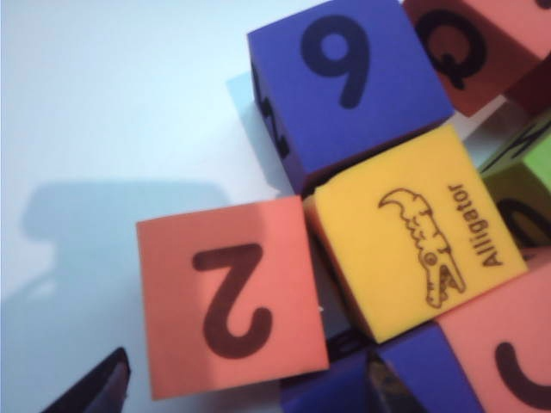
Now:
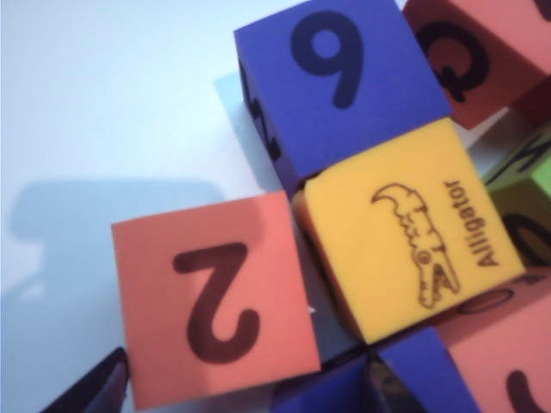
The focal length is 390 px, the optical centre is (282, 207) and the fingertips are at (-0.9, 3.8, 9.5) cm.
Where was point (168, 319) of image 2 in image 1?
[186, 315]
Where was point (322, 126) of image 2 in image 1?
[330, 125]
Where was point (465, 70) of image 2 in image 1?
[464, 57]
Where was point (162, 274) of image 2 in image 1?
[182, 271]
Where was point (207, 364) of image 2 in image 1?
[221, 359]
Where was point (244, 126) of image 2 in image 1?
[254, 125]
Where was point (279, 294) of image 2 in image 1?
[291, 291]
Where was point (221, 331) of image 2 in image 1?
[236, 328]
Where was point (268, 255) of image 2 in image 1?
[281, 256]
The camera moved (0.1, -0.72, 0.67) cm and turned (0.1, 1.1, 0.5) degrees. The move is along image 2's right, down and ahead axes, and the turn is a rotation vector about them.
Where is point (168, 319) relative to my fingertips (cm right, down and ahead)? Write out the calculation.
Match in image 1: (186, 315)
Lens distortion: small
Without the rotation = (186, 315) rotated by (-0.1, -1.1, -0.5) degrees = (179, 317)
Shift in x = 179 - 168 = 11 px
Pixels from centre = 179 - 282 = -103 px
Depth = (focal length * move right - pixels from centre * move ahead) / shift = (390 * 0.1 - (-103) * 0.67) / 11 = (39 - (-69.01)) / 11 = 108.01 / 11 = 9.8 cm
Right of the camera = (x - centre x) * depth / focal length = (168 - 282) * 9.8 / 390 = -2.9 cm
Down from the camera = (y - centre y) * depth / focal length = (319 - 207) * 9.8 / 390 = 2.8 cm
From the fingertips = (right, down, depth) - fingertips = (-2.9, 2.8, 9.8) - (-0.9, 3.8, 9.5) = (-2.0, -1.0, 0.3) cm
Would closing now pinch that exact spot? maybe
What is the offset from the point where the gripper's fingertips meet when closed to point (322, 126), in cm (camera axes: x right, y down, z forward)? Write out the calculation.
Match in image 1: (330, 125)
Lens distortion: small
Without the rotation = (330, 125) rotated by (-0.1, -1.1, -0.5) degrees = (322, 126)
Shift in x = 322 - 322 = 0 px, too small to triangulate
Estimated depth ≈ 11.6 cm
Right of the camera = (x - centre x) * depth / focal length = (322 - 282) * 11.6 / 390 = 1.2 cm
Down from the camera = (y - centre y) * depth / focal length = (126 - 207) * 11.6 / 390 = -2.4 cm
From the fingertips = (right, down, depth) - fingertips = (1.2, -2.4, 11.6) - (-0.9, 3.8, 9.5) = (2.1, -6.2, 2.1) cm
Would closing now pinch that exact spot? no
